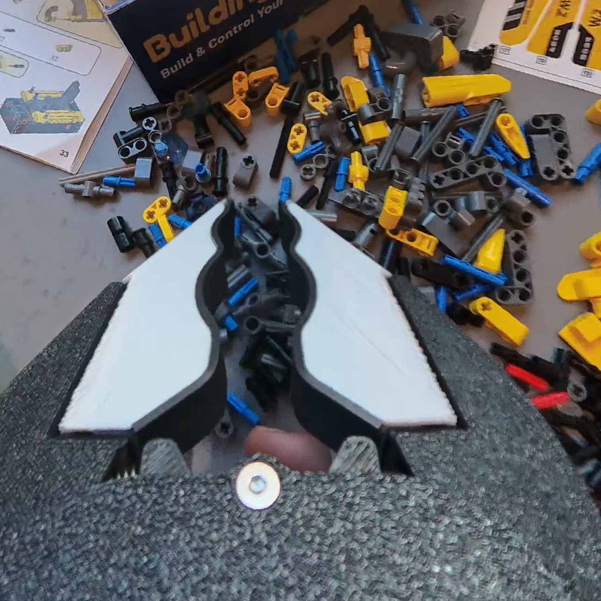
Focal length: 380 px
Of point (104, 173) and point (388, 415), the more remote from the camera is point (104, 173).
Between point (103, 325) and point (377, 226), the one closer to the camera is point (103, 325).
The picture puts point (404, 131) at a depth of 17 cm.
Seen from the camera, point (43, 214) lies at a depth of 17 cm.
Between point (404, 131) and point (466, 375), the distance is 13 cm.
